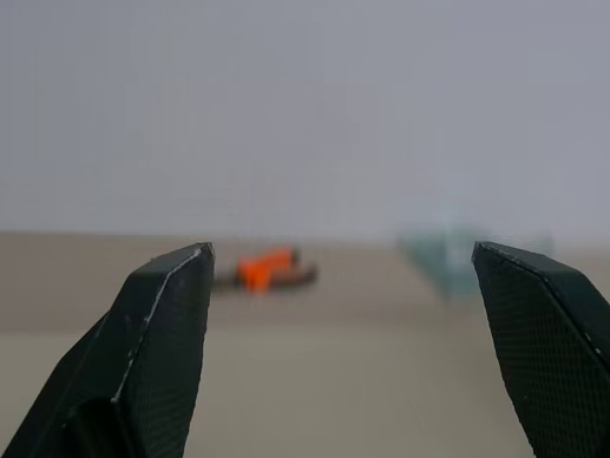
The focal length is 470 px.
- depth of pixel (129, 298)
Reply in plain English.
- Maybe 7.1 centimeters.
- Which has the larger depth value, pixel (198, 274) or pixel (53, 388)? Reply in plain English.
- My answer is pixel (198, 274).
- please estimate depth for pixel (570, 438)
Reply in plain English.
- 6.8 centimeters or so.
